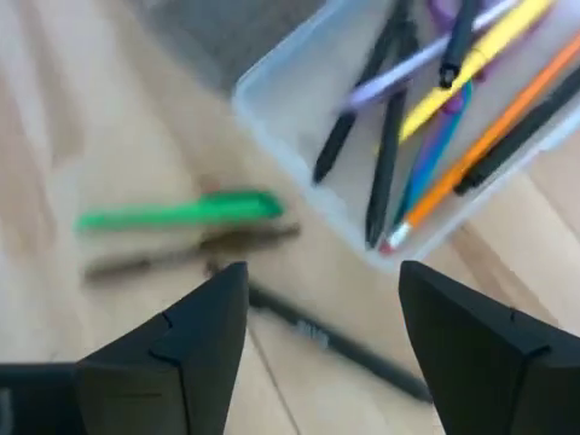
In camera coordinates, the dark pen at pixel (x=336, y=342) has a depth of 205 millimeters.
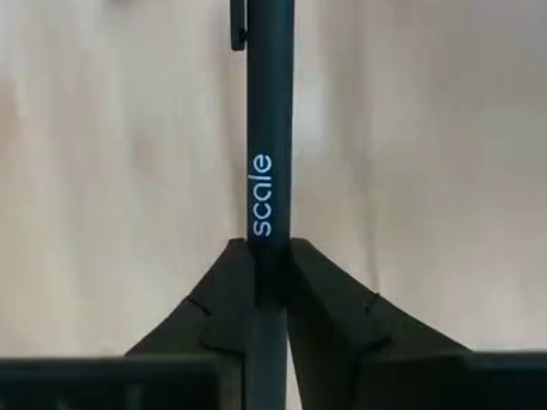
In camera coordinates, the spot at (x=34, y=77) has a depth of 165 millimeters.
